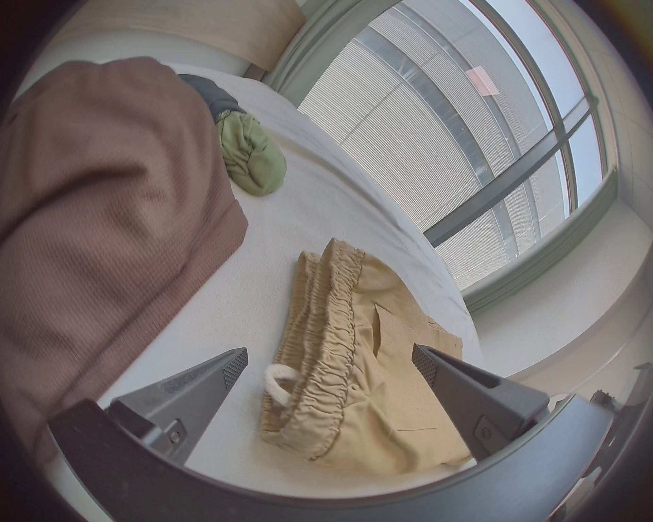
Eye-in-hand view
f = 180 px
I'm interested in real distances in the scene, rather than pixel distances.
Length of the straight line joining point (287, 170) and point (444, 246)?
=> About 1530 mm.
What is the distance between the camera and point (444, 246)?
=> About 1346 mm.
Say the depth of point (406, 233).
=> About 657 mm.
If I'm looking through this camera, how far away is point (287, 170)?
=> About 267 mm.
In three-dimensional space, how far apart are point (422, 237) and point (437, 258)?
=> About 170 mm.
